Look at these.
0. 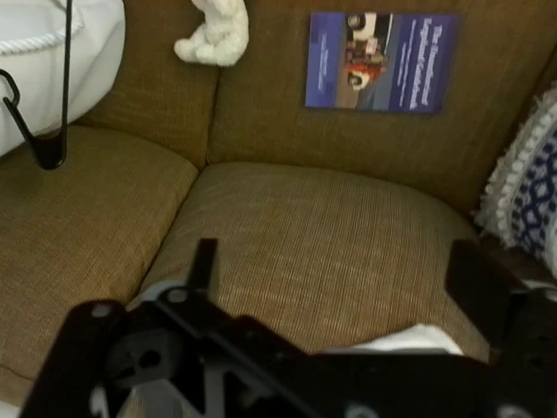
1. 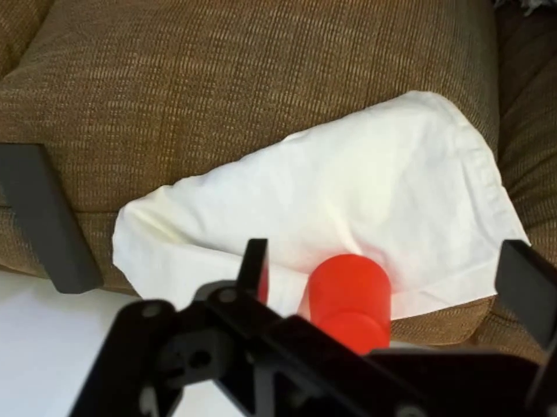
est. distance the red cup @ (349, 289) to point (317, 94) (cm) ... 17
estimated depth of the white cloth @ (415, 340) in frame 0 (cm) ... 53
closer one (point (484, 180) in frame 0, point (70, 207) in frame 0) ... point (70, 207) in frame 0
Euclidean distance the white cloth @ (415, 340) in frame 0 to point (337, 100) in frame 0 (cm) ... 43
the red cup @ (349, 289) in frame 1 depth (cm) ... 34
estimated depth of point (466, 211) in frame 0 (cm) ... 80
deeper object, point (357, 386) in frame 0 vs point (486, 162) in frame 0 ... point (486, 162) in frame 0
